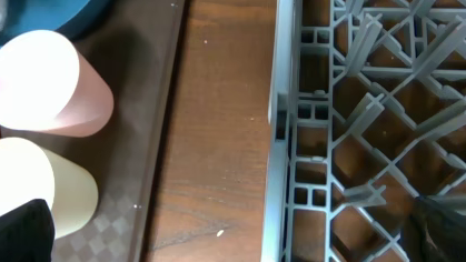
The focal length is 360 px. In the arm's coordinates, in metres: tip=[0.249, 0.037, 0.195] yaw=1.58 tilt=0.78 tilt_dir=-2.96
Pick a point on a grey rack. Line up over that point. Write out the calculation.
Grey rack: pixel (427, 62)
Going straight down, the gripper lands at: (255, 228)
Gap right in the picture ≈ 0.125 m
Gap up in the picture ≈ 0.117 m
Picture right, in the arm's axes = (cos(yaw), sin(yaw)) = (cos(1.58), sin(1.58)) = (-0.009, 1.000)
Picture up, in the arm's axes = (-sin(yaw), cos(yaw)) = (-1.000, -0.009)
Move = gap right × picture right + gap up × picture up = 0.125 × (-0.009, 1.000) + 0.117 × (-1.000, -0.009) = (-0.118, 0.124) m
Target = tip + move = (0.249, 0.037) + (-0.118, 0.124) = (0.131, 0.161) m
Distance to move = √((-0.118)² + 0.124²) = 0.171 m
Already lined up (within 0.02 m)? 0.171 ≥ 0.02, so no
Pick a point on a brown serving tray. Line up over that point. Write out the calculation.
Brown serving tray: pixel (130, 43)
Going straight down, the gripper lands at: (255, 228)
Gap right in the picture ≈ -0.125 m
Gap up in the picture ≈ 0.168 m
Picture right, in the arm's axes = (cos(yaw), sin(yaw)) = (cos(1.58), sin(1.58)) = (-0.009, 1.000)
Picture up, in the arm's axes = (-sin(yaw), cos(yaw)) = (-1.000, -0.009)
Move = gap right × picture right + gap up × picture up = -0.125 × (-0.009, 1.000) + 0.168 × (-1.000, -0.009) = (-0.167, -0.127) m
Target = tip + move = (0.249, 0.037) + (-0.167, -0.127) = (0.082, -0.090) m
Distance to move = √((-0.167)² + (-0.127)²) = 0.210 m
Already lined up (within 0.02 m)? 0.210 ≥ 0.02, so no
